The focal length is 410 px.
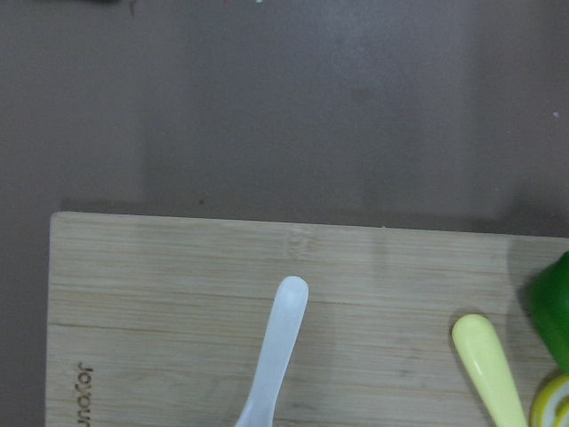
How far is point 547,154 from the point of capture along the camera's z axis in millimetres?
236

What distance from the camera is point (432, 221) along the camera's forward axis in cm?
24.0

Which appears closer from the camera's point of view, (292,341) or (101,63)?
(292,341)

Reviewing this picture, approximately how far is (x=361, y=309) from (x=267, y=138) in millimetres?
112

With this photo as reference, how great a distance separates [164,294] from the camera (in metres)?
0.234

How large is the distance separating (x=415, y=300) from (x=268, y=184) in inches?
4.18

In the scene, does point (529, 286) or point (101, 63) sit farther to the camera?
point (101, 63)

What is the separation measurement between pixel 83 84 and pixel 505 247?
0.261 m

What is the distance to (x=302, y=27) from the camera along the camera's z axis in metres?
0.241

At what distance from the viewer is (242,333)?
0.233m

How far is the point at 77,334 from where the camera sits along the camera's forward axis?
238 mm

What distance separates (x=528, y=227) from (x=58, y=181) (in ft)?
0.919

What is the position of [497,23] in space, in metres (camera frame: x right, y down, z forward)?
(0.122, -0.108, 0.235)

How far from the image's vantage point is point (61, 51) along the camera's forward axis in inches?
9.76

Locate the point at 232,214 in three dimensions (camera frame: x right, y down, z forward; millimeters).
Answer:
(-32, 2, 246)

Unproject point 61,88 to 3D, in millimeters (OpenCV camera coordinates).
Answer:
(-136, -75, 248)

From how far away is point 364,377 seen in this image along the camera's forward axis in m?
0.230

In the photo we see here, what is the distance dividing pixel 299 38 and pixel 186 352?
0.193m

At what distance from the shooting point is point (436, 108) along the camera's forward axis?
238 mm

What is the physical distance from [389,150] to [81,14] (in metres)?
0.202
